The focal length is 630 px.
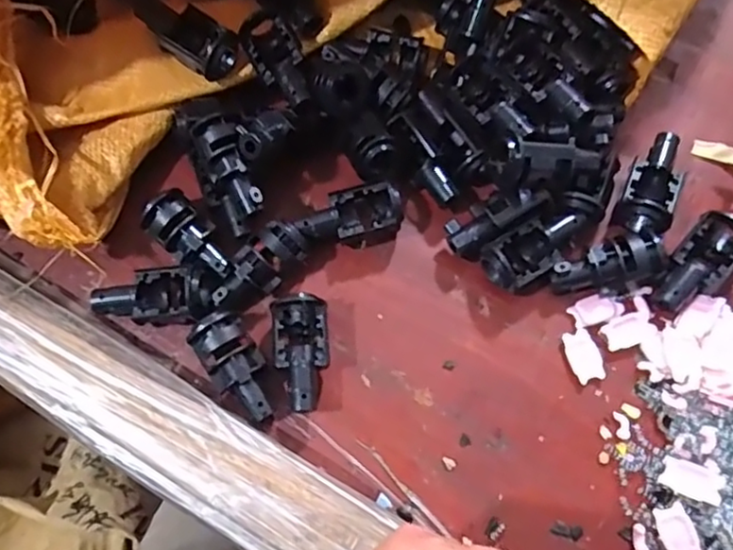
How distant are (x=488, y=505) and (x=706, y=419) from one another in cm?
10.4

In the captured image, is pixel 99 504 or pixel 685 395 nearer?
pixel 685 395

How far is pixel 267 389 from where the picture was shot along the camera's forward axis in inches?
11.80

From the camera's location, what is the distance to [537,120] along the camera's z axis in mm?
309

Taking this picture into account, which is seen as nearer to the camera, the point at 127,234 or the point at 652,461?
the point at 652,461

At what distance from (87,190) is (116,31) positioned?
0.09 meters

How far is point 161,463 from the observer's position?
0.28 metres

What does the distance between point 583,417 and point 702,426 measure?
0.163 feet

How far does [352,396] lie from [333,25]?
193 millimetres

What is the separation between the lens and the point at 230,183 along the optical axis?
1.010 ft

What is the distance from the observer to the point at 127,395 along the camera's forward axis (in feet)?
0.94

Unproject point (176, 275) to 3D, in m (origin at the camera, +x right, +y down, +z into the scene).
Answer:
(-0.094, 0.000, 0.311)

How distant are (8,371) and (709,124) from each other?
37.7 centimetres

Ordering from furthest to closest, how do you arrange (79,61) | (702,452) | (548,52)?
(79,61) > (548,52) > (702,452)

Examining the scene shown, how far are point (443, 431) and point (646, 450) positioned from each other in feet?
0.30

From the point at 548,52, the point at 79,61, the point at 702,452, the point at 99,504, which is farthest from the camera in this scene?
the point at 99,504

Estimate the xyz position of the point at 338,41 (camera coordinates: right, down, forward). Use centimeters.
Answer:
(-1.5, -12.6, 34.2)

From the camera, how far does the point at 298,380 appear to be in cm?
28.6

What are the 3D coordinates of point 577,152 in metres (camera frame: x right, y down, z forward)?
(0.100, -0.058, 0.302)

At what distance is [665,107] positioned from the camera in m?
0.35

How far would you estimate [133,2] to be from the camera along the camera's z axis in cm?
35.0

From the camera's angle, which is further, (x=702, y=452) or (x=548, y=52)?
(x=548, y=52)

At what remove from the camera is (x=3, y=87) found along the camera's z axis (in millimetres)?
311
